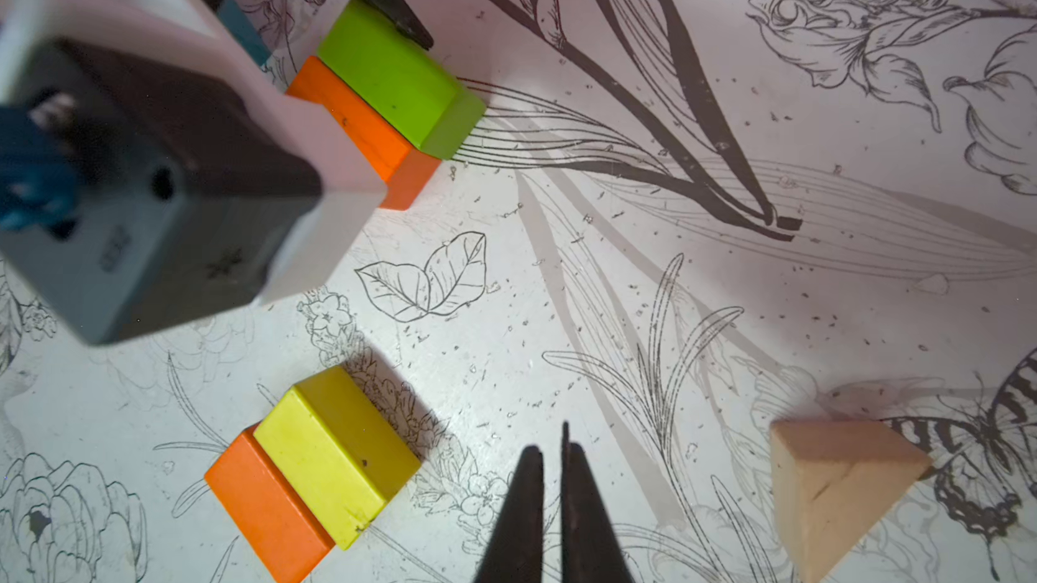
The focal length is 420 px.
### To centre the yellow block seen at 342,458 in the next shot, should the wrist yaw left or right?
Left

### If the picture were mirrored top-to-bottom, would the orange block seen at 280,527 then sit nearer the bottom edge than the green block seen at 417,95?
No

